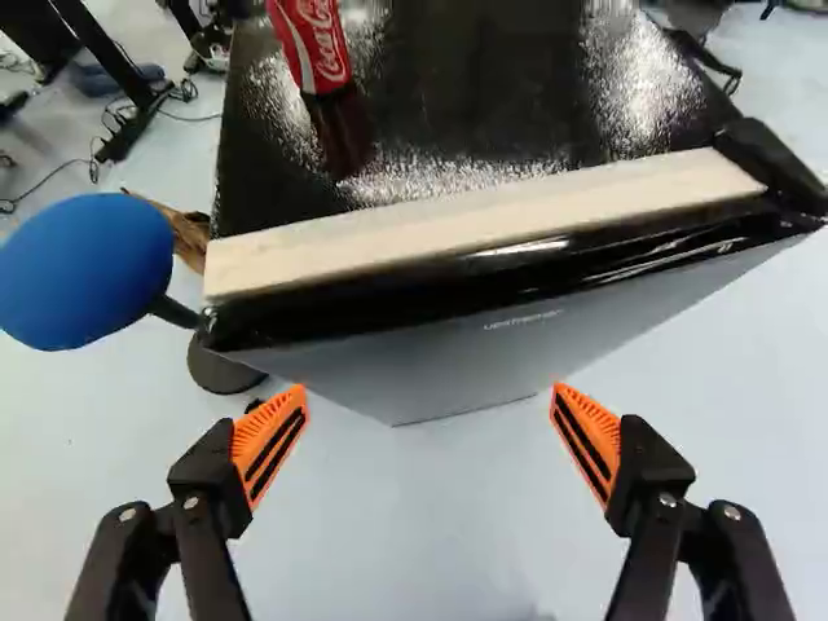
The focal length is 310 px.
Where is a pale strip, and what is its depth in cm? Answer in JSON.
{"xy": [366, 239], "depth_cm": 23.1}
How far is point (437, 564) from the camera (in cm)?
79.5
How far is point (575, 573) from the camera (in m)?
0.774
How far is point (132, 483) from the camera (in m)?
0.908
